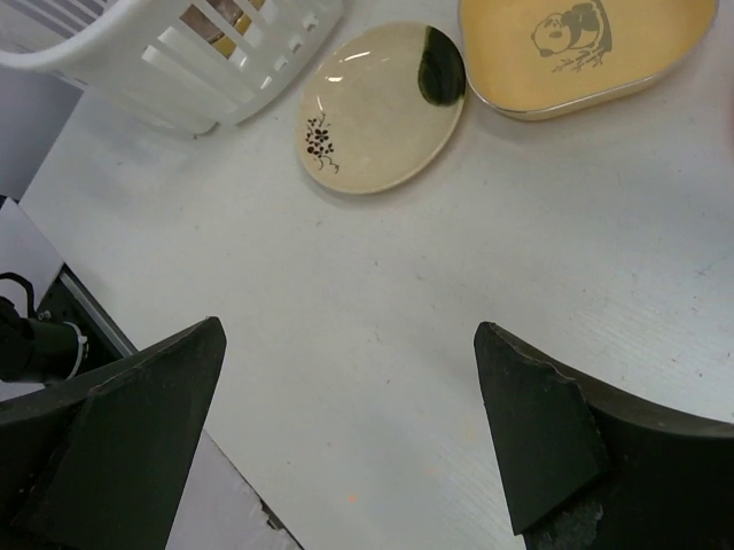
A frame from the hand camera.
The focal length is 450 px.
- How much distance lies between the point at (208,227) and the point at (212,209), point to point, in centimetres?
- Around 1.9 centimetres.
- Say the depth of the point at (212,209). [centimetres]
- That's 43.8 centimetres.
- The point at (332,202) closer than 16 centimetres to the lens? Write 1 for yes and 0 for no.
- 0
